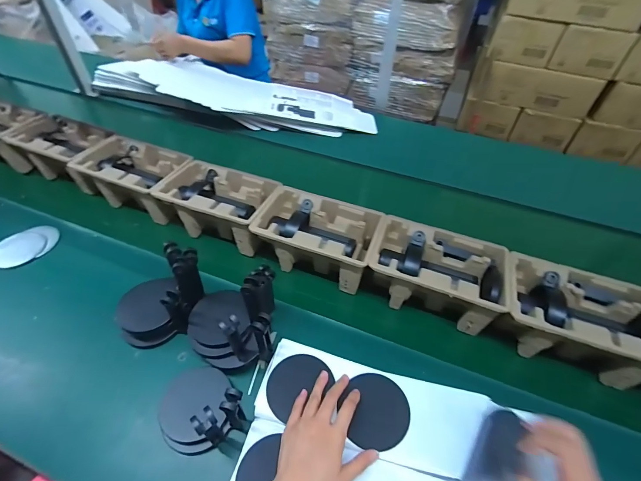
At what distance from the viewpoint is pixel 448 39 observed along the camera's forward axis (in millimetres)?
1577

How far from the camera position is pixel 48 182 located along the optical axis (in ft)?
2.742

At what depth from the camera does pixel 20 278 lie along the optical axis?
61.4 cm

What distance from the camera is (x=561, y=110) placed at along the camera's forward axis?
4.870 ft

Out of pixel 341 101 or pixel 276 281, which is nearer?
pixel 276 281

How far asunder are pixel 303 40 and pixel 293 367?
190.5 cm

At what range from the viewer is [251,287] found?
0.441m

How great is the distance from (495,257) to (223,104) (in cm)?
87.1

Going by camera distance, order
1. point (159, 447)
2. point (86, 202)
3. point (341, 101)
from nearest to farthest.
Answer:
point (159, 447) → point (86, 202) → point (341, 101)

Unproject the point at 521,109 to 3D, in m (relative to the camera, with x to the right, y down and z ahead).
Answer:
(0.973, -0.635, 1.566)

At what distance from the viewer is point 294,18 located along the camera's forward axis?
70.23 inches

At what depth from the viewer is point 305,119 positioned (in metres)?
1.043

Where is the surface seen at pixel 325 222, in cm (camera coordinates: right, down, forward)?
(0.9, -3.6, 63.6)

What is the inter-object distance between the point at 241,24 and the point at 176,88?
0.481 metres

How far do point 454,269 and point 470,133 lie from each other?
1321mm

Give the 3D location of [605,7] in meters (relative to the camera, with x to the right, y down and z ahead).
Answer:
(1.119, -0.912, 1.273)

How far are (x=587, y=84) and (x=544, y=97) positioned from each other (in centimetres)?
15.4

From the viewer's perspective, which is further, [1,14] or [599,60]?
[1,14]

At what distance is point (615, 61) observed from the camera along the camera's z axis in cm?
136.3

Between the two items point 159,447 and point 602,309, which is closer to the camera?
point 159,447

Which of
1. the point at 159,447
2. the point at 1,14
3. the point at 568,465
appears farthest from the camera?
the point at 1,14

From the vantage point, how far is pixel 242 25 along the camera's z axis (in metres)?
1.314

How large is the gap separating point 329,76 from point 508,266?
5.639ft
